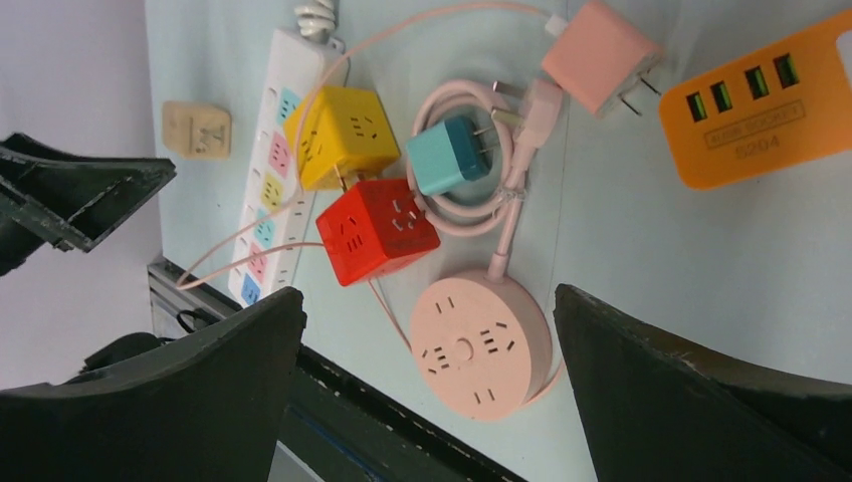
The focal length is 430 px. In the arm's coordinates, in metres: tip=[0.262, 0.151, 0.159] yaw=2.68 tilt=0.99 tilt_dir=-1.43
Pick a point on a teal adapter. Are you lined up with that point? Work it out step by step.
Teal adapter: at (448, 161)
Going straight down, the gripper lands at: (588, 248)
Offset right in the image ≈ -0.079 m
Offset up in the image ≈ 0.052 m
Image right, in the arm's axes = (cos(yaw), sin(yaw)) = (cos(2.68), sin(2.68)) = (-0.895, 0.445)
Image up, in the arm's axes = (-sin(yaw), cos(yaw)) = (-0.445, -0.895)
Move = offset right × image right + offset up × image up = -0.079 × (-0.895, 0.445) + 0.052 × (-0.445, -0.895) = (0.048, -0.082) m
Goal = tip + move = (0.262, 0.151) + (0.048, -0.082) = (0.310, 0.069) m
Length of the move = √(0.048² + (-0.082)²) = 0.095 m
Lined up (within 0.02 m)? 0.095 ≥ 0.02, so no
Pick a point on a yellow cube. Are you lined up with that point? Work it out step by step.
Yellow cube: at (347, 143)
Going straight down, the gripper lands at: (588, 248)
Offset right in the image ≈ -0.152 m
Offset up in the image ≈ 0.067 m
Image right, in the arm's axes = (cos(yaw), sin(yaw)) = (cos(2.68), sin(2.68)) = (-0.895, 0.445)
Image up, in the arm's axes = (-sin(yaw), cos(yaw)) = (-0.445, -0.895)
Move = offset right × image right + offset up × image up = -0.152 × (-0.895, 0.445) + 0.067 × (-0.445, -0.895) = (0.106, -0.128) m
Goal = tip + move = (0.262, 0.151) + (0.106, -0.128) = (0.368, 0.023) m
Length of the move = √(0.106² + (-0.128)²) = 0.166 m
Lined up (within 0.02 m)? 0.166 ≥ 0.02, so no
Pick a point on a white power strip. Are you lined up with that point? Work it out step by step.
White power strip: at (299, 57)
Going straight down, the gripper lands at: (588, 248)
Offset right in the image ≈ -0.234 m
Offset up in the image ≈ 0.145 m
Image right, in the arm's axes = (cos(yaw), sin(yaw)) = (cos(2.68), sin(2.68)) = (-0.895, 0.445)
Image up, in the arm's axes = (-sin(yaw), cos(yaw)) = (-0.445, -0.895)
Move = offset right × image right + offset up × image up = -0.234 × (-0.895, 0.445) + 0.145 × (-0.445, -0.895) = (0.145, -0.234) m
Goal = tip + move = (0.262, 0.151) + (0.145, -0.234) = (0.407, -0.083) m
Length of the move = √(0.145² + (-0.234)²) = 0.275 m
Lined up (within 0.02 m)? 0.275 ≥ 0.02, so no
